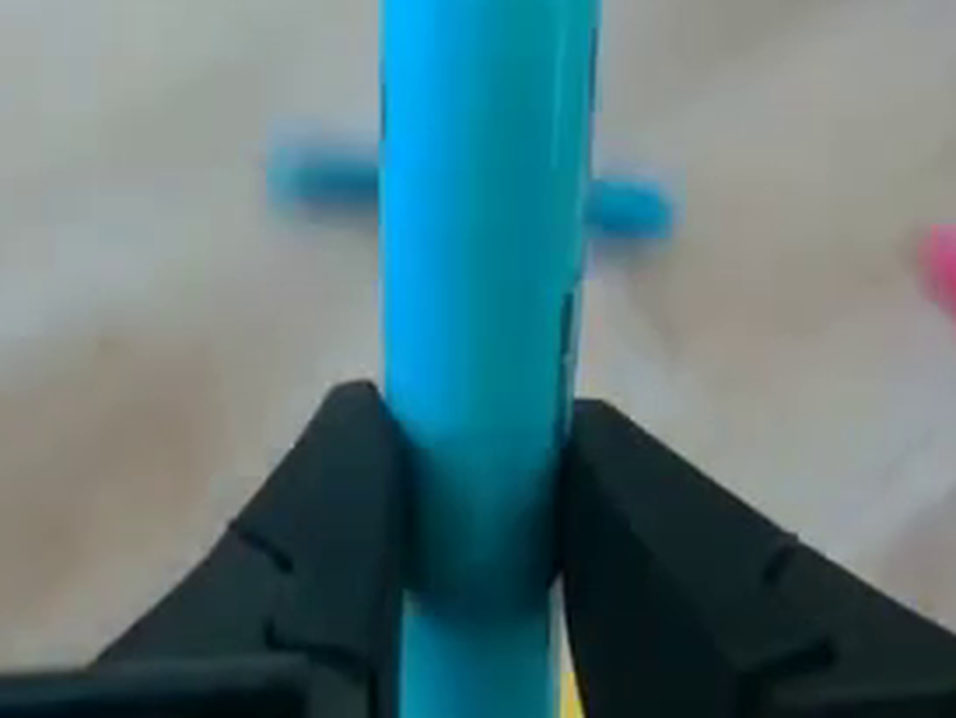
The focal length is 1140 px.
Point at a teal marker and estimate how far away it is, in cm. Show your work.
Position in the image: (492, 26)
Edges: (379, 208), (590, 208)
Size in the image = 590 - 379 = 211 px
True size ~ 1.6 cm
Distance from the camera = focal length * true size / size in the image = 1140 * 1.6 / 211 = 8.6 cm
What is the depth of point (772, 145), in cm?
25.5
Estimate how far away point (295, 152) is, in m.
0.237
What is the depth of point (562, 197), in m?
0.086
